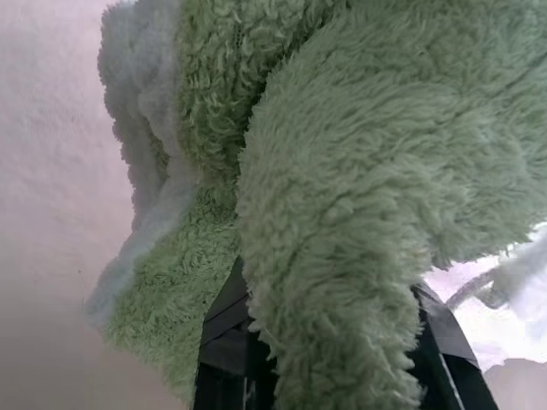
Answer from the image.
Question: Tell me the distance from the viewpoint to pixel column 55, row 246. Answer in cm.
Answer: It's 14.5 centimetres away.

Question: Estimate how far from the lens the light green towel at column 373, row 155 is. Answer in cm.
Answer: Close to 5.5 centimetres.

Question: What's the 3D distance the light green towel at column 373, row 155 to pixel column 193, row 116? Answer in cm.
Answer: It comes to 4.0 centimetres.

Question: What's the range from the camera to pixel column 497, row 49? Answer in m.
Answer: 0.057 metres, roughly.

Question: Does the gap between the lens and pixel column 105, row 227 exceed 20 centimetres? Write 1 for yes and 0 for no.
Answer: 0

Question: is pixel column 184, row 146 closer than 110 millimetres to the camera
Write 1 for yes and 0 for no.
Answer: 1

